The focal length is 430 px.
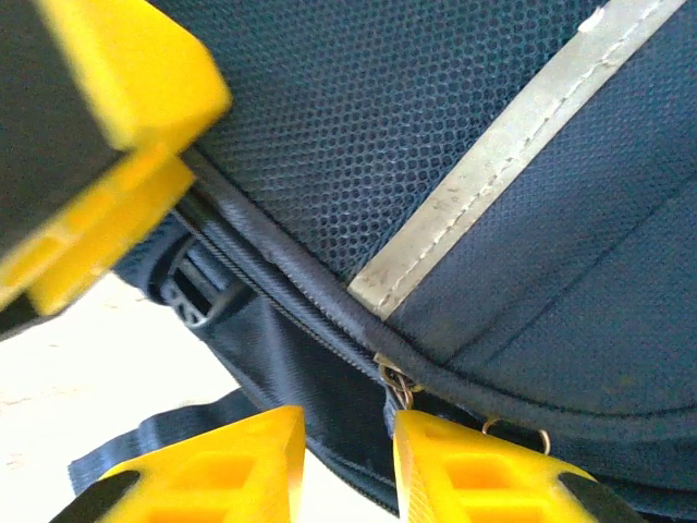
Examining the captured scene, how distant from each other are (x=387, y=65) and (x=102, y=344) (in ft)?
0.731

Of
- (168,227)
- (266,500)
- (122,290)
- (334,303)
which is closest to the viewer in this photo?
(266,500)

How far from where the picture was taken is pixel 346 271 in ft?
0.281

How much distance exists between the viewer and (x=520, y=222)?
0.275 feet

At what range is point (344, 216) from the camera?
8.6cm

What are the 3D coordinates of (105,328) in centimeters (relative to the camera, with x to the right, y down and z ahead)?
(-13.5, 3.5, 23.7)

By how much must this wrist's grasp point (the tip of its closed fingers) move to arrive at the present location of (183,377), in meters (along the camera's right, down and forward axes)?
(-0.082, 0.020, 0.118)

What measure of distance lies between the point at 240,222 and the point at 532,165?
0.192ft

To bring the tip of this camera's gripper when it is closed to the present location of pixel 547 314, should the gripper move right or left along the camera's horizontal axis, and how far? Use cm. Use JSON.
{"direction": "right", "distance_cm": 4.1}

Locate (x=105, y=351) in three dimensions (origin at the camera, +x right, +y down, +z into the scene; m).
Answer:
(-0.133, 0.047, 0.233)

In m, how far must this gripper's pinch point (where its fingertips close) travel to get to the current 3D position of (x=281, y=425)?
0.020

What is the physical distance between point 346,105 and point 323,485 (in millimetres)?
153

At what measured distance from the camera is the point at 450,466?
69 millimetres

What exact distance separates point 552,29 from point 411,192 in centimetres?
4.0

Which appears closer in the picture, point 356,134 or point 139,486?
point 139,486

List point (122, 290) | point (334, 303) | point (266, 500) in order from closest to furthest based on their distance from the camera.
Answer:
point (266, 500) < point (334, 303) < point (122, 290)

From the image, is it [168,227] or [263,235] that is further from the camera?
[168,227]

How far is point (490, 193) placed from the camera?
0.272ft

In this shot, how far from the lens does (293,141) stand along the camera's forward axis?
8.6 cm

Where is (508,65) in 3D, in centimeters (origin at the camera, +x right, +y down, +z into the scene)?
(3.1, -3.8, 8.1)

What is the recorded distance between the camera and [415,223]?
0.084 meters

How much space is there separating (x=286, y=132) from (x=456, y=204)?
3.7 centimetres

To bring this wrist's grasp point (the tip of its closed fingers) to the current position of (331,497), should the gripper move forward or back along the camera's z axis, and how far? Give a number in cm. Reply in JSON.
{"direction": "forward", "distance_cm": 8.0}

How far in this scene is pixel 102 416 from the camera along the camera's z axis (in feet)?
0.734

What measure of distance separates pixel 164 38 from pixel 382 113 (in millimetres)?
42

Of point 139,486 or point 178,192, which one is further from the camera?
point 178,192

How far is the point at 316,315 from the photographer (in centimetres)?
8.8
